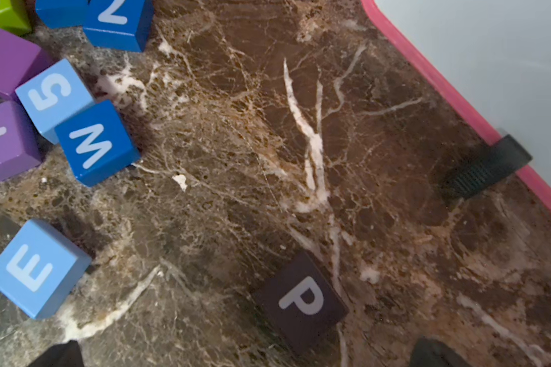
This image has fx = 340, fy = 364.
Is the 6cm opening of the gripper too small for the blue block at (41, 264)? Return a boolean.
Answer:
False
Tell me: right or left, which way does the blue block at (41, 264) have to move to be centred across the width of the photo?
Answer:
Right.
